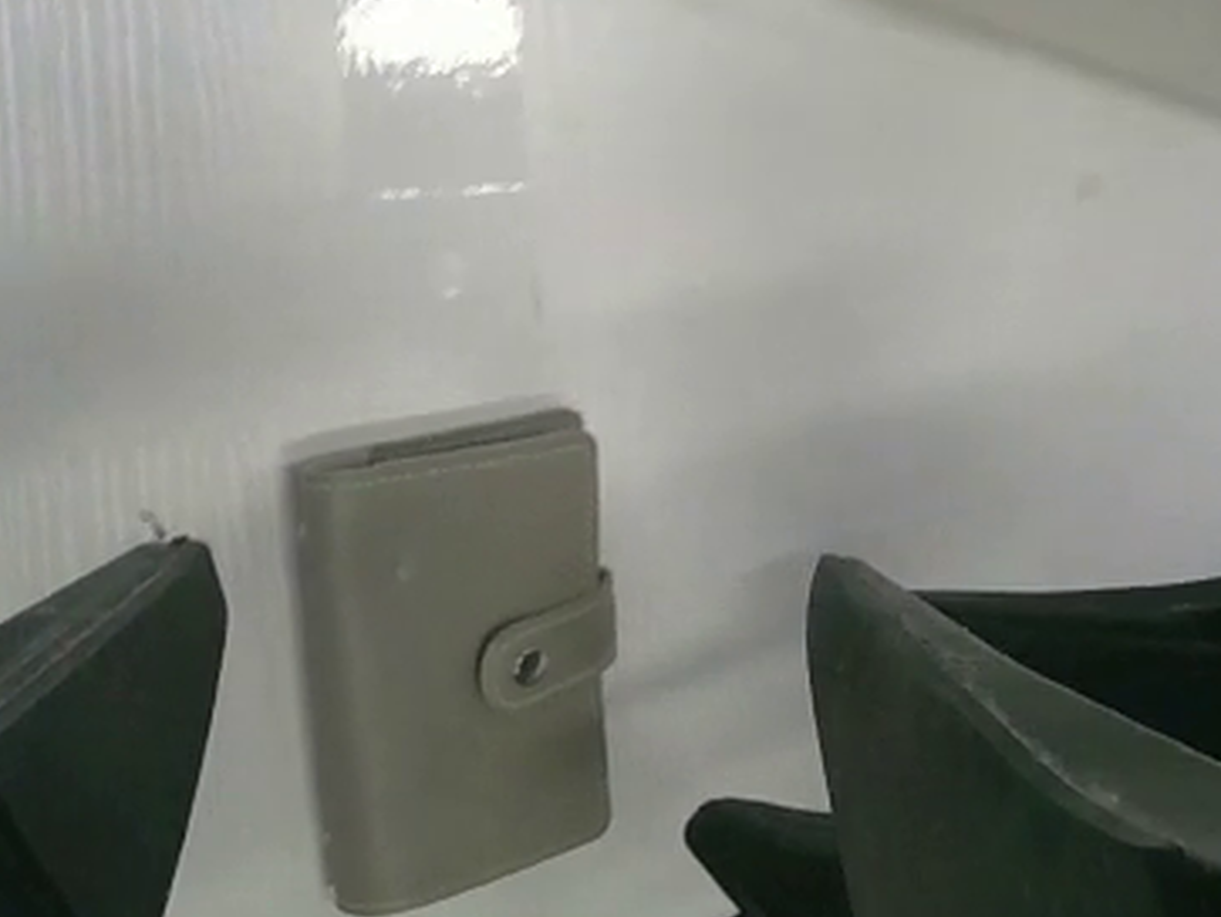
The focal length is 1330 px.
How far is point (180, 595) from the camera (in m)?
0.138
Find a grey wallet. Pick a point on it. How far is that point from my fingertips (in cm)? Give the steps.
Where the fingertips would meet: at (510, 571), depth ≈ 15.0 cm
Grey wallet: at (450, 574), depth ≈ 29.7 cm
Forward = object depth - fingertip depth = 29.7 - 15.0 = 14.7 cm
Right of the fingertips ≈ -1.8 cm
Down from the fingertips ≈ 1.7 cm
Distance = √(forward² + right² + down²) = √(14.7² + (-1.8)² + 1.7²) = 14.9 cm
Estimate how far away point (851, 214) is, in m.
0.380
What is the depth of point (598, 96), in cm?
32.2
